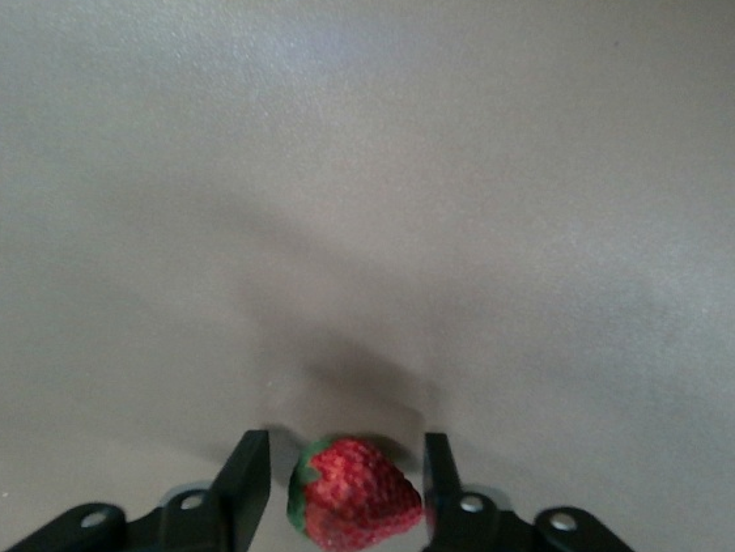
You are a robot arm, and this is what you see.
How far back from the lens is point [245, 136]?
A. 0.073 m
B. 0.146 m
B. 0.146 m
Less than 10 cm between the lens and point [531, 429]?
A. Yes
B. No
B. No
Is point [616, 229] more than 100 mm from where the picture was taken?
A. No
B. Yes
B. Yes
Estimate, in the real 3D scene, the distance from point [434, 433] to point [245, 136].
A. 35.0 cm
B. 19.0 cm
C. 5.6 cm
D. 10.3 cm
D. 10.3 cm
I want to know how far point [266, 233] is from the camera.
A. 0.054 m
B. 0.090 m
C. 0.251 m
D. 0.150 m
D. 0.150 m
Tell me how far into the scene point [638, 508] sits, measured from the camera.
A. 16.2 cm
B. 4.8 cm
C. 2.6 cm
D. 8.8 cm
A. 16.2 cm
